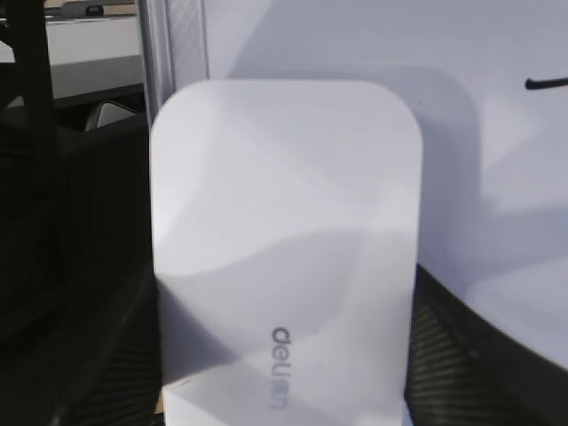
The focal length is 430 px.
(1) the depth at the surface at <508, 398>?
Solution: Along the camera's viewing axis, the surface at <508, 398> is 6.7 cm out.
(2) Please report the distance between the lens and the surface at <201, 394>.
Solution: Seen from the camera, the surface at <201, 394> lies at a depth of 10.7 cm.
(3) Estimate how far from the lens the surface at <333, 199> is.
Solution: The surface at <333, 199> is at a depth of 10.0 cm.
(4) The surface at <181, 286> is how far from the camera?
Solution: In camera coordinates, the surface at <181, 286> has a depth of 10.4 cm.
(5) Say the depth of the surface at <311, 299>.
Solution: The range from the camera to the surface at <311, 299> is 10.3 cm.
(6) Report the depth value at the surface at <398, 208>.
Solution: From the viewpoint of this photo, the surface at <398, 208> is 10.0 cm away.
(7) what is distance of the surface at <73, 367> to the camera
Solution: Looking through the camera, the surface at <73, 367> is about 7.2 cm away.
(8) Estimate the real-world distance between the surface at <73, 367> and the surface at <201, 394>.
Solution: Between the surface at <73, 367> and the surface at <201, 394>, the distance is 4.2 cm.
